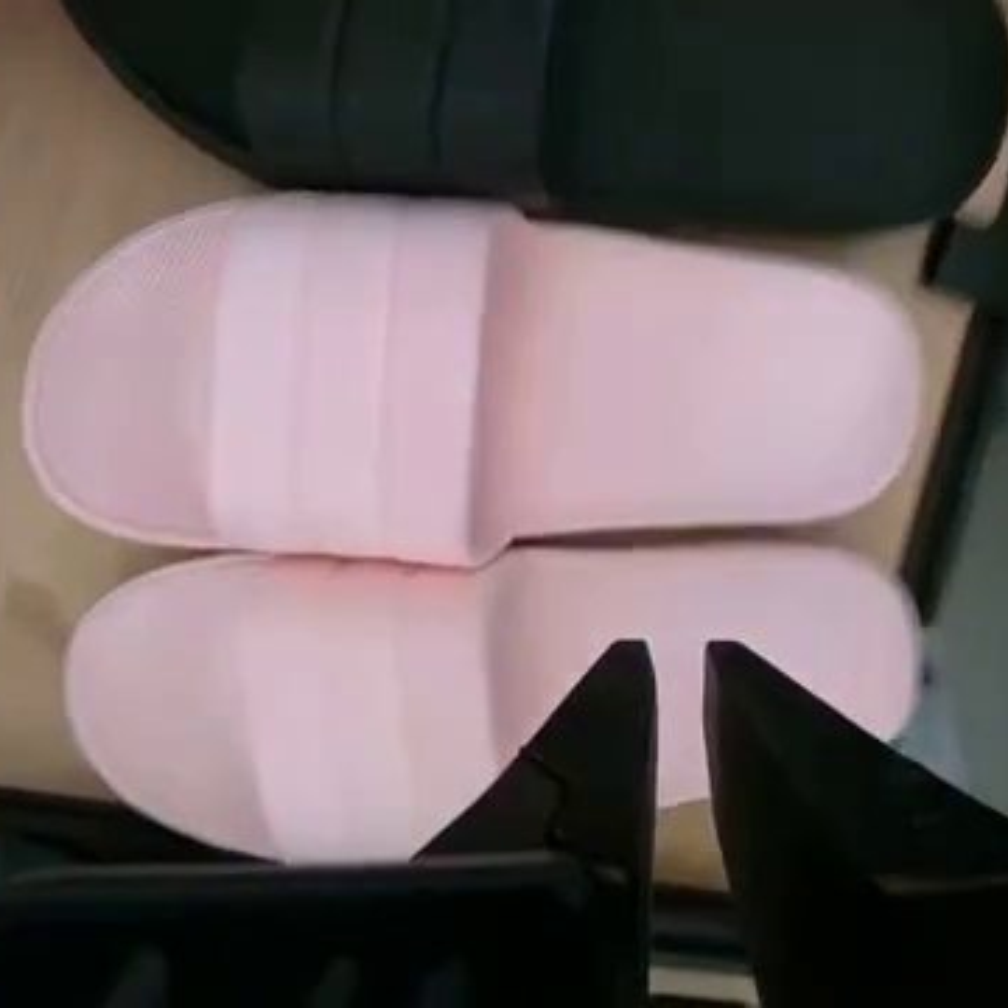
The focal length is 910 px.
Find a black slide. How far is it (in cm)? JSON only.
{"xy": [653, 113], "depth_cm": 24.4}
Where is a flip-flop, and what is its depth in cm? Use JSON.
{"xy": [404, 379], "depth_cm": 24.1}
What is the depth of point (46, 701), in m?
0.26
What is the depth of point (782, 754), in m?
0.07
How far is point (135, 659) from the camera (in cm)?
25.8
